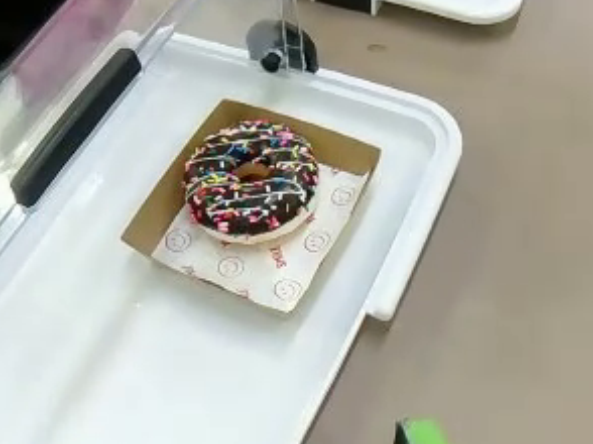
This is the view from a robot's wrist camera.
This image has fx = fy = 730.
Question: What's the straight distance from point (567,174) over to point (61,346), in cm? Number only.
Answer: 38.6

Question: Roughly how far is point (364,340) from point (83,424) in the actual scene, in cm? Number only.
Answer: 18.5

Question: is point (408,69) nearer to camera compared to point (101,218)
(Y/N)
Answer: N

